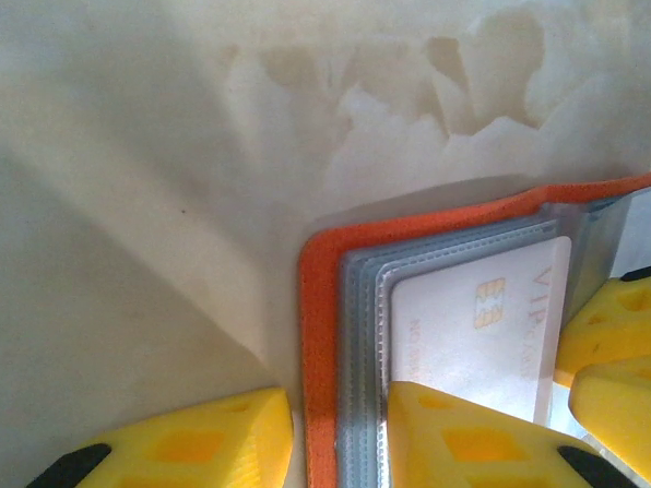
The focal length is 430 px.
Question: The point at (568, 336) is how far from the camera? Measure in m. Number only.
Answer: 0.122

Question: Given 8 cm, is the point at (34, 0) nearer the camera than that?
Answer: Yes

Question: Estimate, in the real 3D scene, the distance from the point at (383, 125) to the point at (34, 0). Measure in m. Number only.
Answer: 0.056

